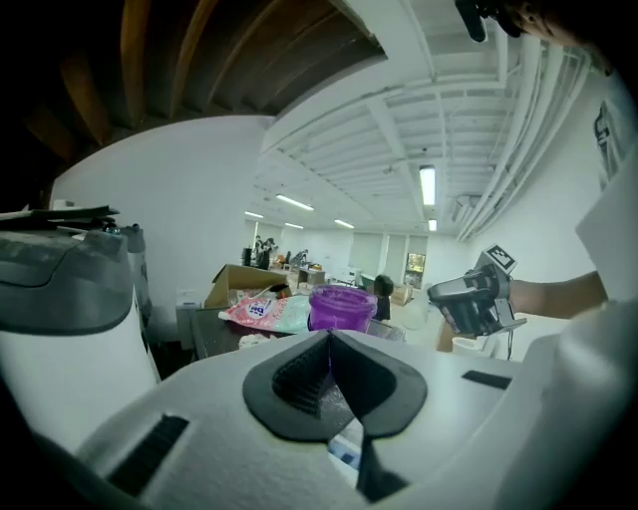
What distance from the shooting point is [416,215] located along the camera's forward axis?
3905 millimetres

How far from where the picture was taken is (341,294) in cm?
44.5

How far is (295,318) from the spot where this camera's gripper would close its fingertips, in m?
0.352

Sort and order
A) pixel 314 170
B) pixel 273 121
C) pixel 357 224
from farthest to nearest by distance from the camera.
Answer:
1. pixel 357 224
2. pixel 314 170
3. pixel 273 121

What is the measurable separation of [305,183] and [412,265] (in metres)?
3.906

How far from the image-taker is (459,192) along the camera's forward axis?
212.4cm

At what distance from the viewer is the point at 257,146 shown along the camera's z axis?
1306 millimetres

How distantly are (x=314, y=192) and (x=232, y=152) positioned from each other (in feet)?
8.747

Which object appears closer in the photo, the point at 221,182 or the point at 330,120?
the point at 221,182

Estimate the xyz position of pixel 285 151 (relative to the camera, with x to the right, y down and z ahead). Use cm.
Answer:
(-61.1, -164.9, 210.4)

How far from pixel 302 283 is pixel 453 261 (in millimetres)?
4832

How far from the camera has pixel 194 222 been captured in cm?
100.9

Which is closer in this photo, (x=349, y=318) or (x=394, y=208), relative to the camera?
(x=349, y=318)

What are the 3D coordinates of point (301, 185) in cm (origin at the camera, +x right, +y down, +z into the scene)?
(-51.8, -161.1, 331.2)

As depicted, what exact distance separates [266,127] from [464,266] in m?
5.444

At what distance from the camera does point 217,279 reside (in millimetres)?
897

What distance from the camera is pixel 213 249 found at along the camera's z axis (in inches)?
46.69

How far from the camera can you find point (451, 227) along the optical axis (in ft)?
12.685

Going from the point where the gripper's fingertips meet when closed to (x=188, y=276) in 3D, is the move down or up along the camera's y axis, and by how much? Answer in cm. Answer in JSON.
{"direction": "down", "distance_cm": 13.1}

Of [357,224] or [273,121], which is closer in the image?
[273,121]

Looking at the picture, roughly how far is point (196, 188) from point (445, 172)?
2.761m

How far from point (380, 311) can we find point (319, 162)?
2.475m

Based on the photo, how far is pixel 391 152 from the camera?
5.783 ft

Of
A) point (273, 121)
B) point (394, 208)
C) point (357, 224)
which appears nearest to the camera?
point (273, 121)

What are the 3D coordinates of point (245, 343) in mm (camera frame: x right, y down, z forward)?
(-196, 222, 324)

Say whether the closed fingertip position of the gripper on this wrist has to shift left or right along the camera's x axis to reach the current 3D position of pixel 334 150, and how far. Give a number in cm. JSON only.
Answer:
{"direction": "right", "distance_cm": 14.8}

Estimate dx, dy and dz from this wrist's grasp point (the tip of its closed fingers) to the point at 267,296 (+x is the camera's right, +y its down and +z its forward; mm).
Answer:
(-425, 255, 953)
